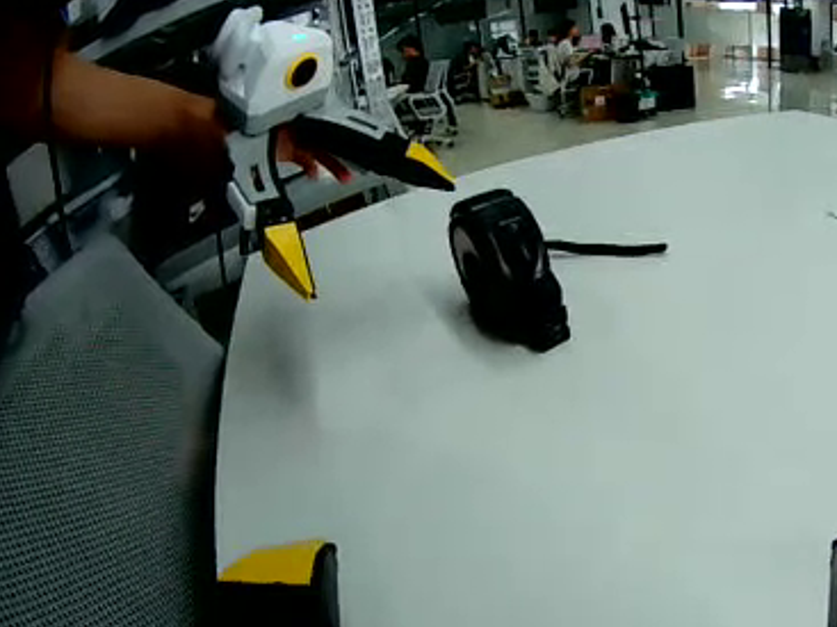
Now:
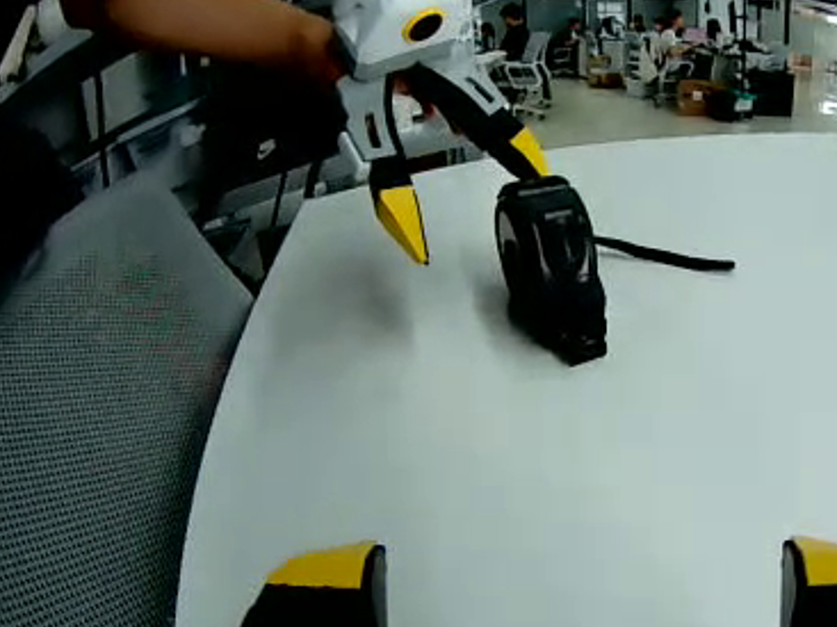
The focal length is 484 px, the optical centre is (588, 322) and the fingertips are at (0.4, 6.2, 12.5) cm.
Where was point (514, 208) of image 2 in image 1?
[469, 222]
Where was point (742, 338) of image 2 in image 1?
[686, 308]
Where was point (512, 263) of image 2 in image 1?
[471, 271]
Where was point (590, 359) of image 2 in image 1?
[557, 345]
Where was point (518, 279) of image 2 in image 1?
[478, 285]
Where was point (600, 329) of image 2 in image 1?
[562, 315]
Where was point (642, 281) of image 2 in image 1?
[585, 274]
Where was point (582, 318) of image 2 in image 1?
[543, 308]
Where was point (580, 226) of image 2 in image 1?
[531, 229]
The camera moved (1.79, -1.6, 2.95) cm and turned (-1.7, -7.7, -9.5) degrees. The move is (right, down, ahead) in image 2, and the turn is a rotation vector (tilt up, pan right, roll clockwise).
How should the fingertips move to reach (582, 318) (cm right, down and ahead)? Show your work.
Match in image 1: (543, 308)
Lens distortion: small
Corrected for the turn = (543, 308) rotated by (1.7, 7.7, 9.5) degrees = (612, 292)
Parallax in x = 612 - 582 = 30 px
Pixels from centre = 612 - 588 = 24 px
Depth = (focal length * move right - pixels from centre * move ahead) / parallax = (484 * 1.79 - 24 * 2.95) / 30 = (866.36 - 70.8) / 30 = 795.56 / 30 = 26.5 cm
Right of the camera = (x - centre x) * depth / focal length = (582 - 588) * 26.5 / 484 = -0.3 cm
Down from the camera = (y - centre y) * depth / focal length = (318 - 322) * 26.5 / 484 = -0.2 cm
From the fingertips = (right, down, depth) - fingertips = (-0.3, -0.2, 26.5) - (0.4, 6.2, 12.5) = (-0.7, -6.4, 14.0) cm
Would the fingertips close on that exact spot? no
